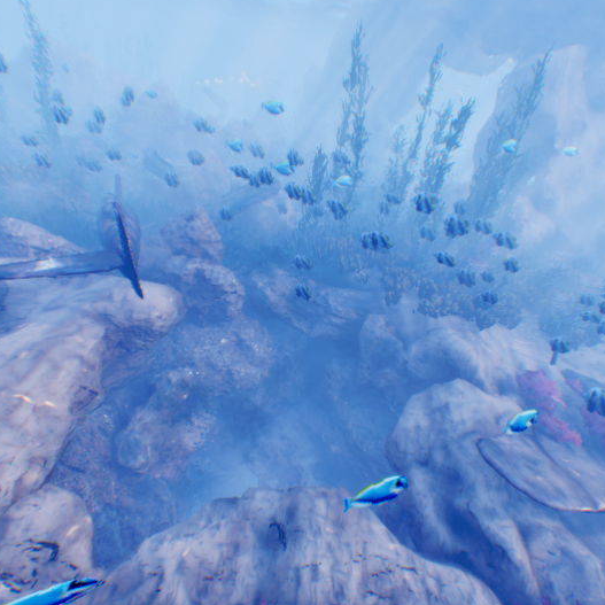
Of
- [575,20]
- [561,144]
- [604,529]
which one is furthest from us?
[575,20]

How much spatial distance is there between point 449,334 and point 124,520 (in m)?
10.4

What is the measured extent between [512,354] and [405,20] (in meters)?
26.3

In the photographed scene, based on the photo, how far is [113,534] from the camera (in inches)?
333

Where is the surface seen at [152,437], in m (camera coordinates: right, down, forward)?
(-4.12, 3.77, 10.05)

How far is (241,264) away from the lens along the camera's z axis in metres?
13.5

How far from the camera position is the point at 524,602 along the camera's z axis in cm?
603

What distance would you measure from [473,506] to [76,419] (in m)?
8.15

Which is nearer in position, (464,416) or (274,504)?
(274,504)

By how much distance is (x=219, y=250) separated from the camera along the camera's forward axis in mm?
12996

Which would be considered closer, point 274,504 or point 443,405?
point 274,504

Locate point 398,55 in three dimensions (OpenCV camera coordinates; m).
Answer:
(7.57, -19.07, 29.52)

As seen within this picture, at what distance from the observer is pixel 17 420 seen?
20.8 feet

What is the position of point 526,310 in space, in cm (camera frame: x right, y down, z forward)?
(942, 39, 1512)

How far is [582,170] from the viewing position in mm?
21383

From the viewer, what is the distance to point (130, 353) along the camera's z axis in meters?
10.2

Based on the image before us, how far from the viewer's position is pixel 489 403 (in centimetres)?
936

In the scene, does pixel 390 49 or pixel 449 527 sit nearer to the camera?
pixel 449 527

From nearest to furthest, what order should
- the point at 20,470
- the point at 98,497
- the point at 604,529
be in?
the point at 20,470, the point at 604,529, the point at 98,497

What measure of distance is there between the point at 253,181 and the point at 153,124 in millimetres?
18305

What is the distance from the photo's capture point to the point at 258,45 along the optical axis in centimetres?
6377

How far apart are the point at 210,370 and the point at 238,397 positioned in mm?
1710

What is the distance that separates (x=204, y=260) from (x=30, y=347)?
6052mm
